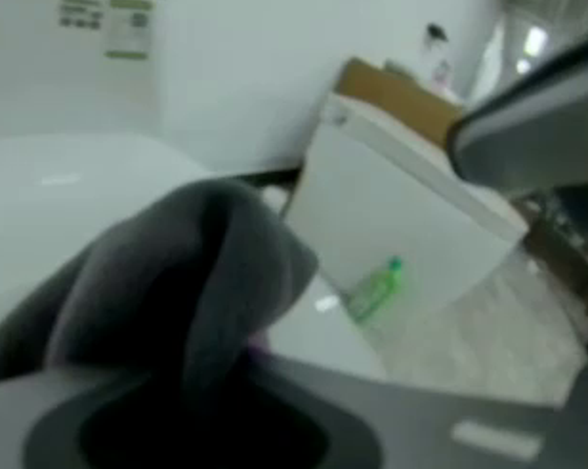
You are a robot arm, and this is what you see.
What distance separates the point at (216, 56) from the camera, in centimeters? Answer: approximately 66.2 centimeters
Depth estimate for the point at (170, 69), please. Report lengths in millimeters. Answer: approximately 587 millimeters
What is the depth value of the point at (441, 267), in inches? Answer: approximately 30.9 inches
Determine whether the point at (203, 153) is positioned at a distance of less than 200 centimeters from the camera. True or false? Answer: true
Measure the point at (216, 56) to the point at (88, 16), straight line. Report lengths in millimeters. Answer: approximately 527 millimeters
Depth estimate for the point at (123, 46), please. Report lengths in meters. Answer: approximately 0.240 meters
